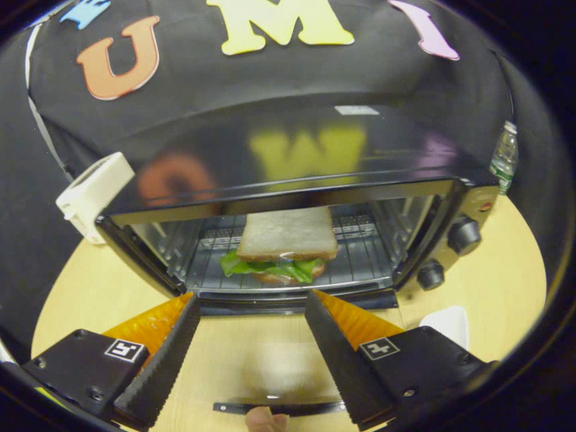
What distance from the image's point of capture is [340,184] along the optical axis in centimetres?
15.0

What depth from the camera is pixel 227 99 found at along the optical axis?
44.6cm

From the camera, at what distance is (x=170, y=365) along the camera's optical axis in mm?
68

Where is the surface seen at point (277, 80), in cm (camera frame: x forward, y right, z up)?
(40.5, -0.5, 35.0)

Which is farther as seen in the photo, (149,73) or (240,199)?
(149,73)

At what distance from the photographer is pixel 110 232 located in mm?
148

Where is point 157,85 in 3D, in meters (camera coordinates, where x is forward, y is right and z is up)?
(0.381, -0.311, 0.389)

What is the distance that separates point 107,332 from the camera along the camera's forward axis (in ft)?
0.212

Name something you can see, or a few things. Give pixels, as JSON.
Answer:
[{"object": "electric oven", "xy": [281, 187]}, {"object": "glass door", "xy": [276, 383]}, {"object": "sandwich", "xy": [286, 247]}]

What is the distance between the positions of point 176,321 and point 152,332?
0.018 metres

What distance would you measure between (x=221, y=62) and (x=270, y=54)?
0.119 meters

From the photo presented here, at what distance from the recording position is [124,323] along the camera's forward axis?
79 millimetres

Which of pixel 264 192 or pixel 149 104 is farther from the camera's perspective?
pixel 149 104

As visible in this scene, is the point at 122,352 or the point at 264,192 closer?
the point at 122,352

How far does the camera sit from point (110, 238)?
149mm

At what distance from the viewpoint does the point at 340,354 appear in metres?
0.085

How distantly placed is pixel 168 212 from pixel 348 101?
49.0 centimetres

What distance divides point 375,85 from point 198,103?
0.454 m
